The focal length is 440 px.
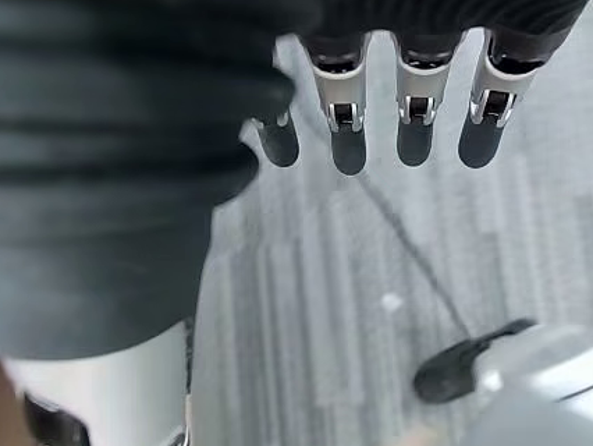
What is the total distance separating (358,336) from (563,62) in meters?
0.49

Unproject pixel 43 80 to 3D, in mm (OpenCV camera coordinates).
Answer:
(-26, -15, 49)

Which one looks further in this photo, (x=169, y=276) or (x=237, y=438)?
(x=237, y=438)

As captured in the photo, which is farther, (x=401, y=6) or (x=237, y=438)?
(x=237, y=438)

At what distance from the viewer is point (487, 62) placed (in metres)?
0.13

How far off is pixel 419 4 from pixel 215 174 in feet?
0.16

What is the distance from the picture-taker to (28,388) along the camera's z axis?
6.7 cm

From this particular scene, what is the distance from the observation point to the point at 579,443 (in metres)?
0.19

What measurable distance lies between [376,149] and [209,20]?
0.66m

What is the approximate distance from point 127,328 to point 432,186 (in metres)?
0.64

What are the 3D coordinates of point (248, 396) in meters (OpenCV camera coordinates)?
(-0.077, 0.278, 0.694)

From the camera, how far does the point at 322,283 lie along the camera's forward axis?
2.252 feet

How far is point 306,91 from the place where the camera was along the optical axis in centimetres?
75.2

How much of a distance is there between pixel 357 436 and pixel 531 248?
37.0 centimetres

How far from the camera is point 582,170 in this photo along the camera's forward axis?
591mm

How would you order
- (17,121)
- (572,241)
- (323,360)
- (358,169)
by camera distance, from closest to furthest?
(17,121), (358,169), (572,241), (323,360)

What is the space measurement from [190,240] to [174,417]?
3.5cm

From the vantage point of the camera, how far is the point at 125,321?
0.07m

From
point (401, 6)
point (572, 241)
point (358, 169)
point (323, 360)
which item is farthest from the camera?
point (323, 360)

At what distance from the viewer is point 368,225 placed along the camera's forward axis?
67.7cm

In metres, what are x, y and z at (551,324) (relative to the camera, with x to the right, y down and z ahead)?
(0.347, 0.137, 0.568)

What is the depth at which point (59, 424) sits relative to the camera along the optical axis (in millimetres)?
69

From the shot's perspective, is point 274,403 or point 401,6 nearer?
point 401,6
